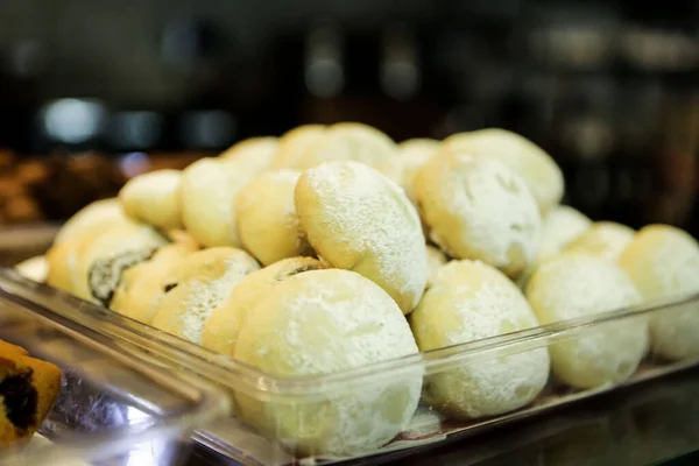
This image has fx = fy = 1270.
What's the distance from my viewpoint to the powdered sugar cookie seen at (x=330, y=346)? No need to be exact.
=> 35 centimeters.
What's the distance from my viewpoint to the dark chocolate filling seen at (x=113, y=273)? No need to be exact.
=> 44 centimeters.
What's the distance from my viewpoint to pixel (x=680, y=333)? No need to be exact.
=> 43 centimeters.
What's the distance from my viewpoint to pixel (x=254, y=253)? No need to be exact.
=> 41 centimeters.
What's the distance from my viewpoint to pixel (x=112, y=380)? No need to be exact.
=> 36 centimeters.
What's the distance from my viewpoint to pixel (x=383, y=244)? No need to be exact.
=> 38 centimeters.
